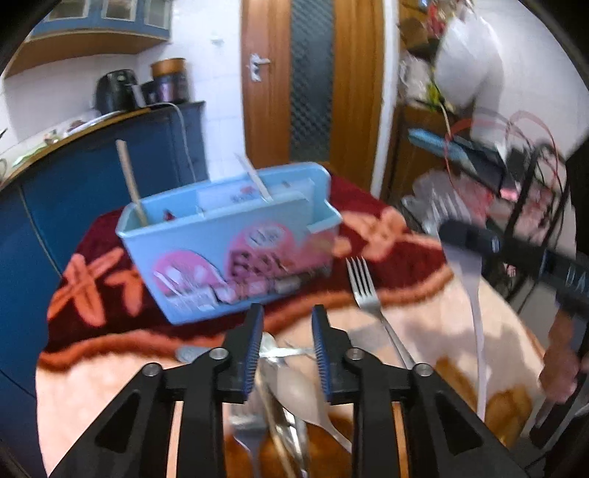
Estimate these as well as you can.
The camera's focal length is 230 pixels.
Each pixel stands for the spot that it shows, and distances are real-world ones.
* **spatial distance the point at (456, 352) to the point at (389, 138):** 135.3 centimeters
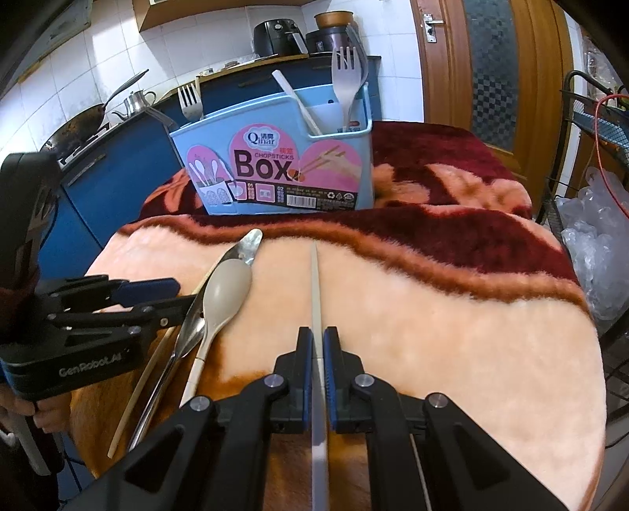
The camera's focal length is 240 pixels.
* **spatial distance the point at (135, 347) to the point at (155, 165):** 75.1 centimeters
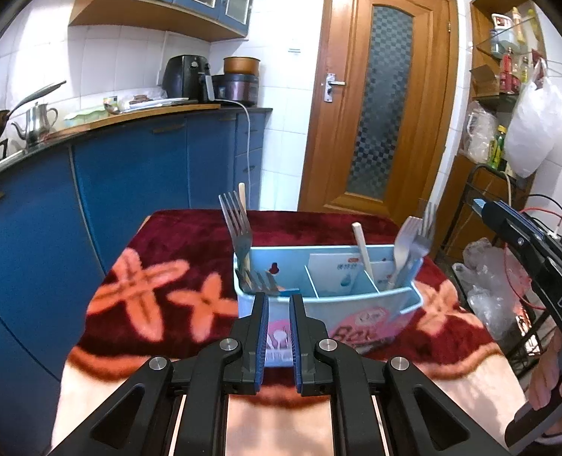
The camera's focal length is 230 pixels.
* **spatial distance the point at (444, 194) to the point at (333, 134):** 75.8 centimeters
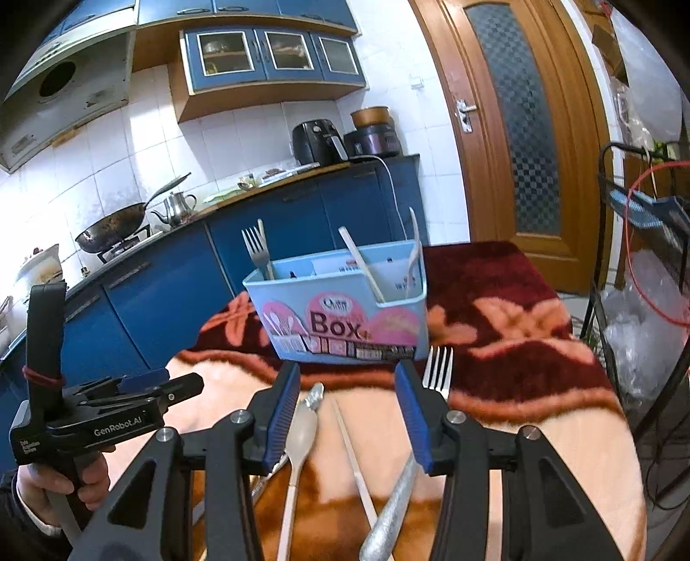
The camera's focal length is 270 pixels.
* **spatial distance the point at (405, 465) to the point at (344, 456):** 5.0 centimeters
